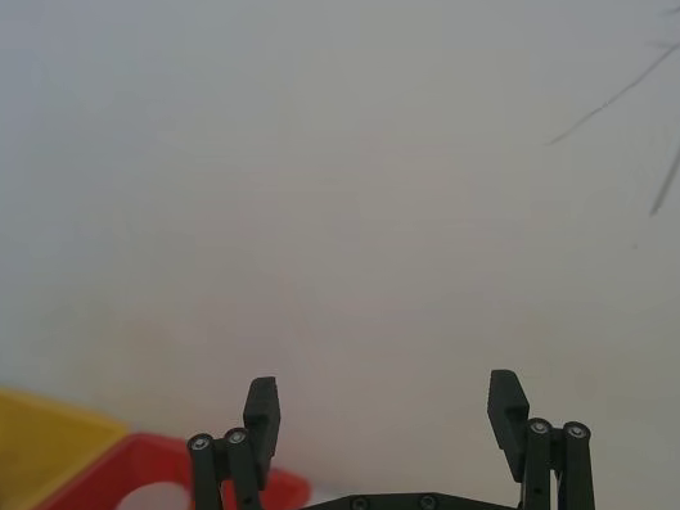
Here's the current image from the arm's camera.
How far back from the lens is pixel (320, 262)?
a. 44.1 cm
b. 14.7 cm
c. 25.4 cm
a. 44.1 cm

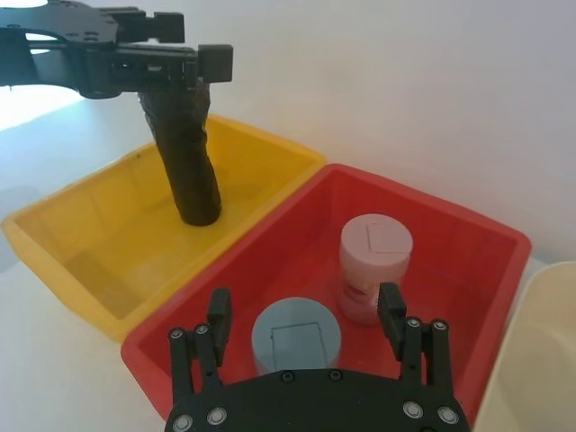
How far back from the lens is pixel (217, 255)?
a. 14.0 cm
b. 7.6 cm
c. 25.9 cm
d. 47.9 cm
c. 25.9 cm

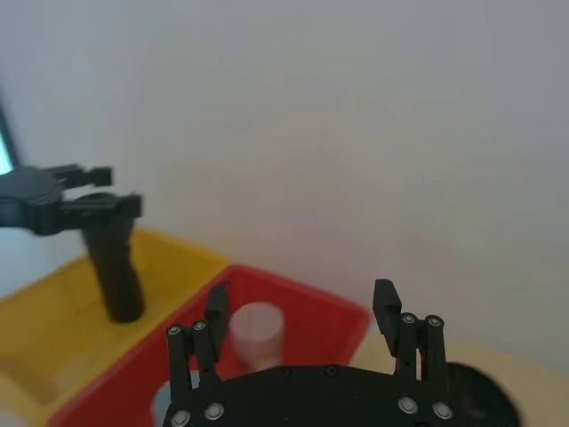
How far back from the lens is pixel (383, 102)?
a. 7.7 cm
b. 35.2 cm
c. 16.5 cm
b. 35.2 cm

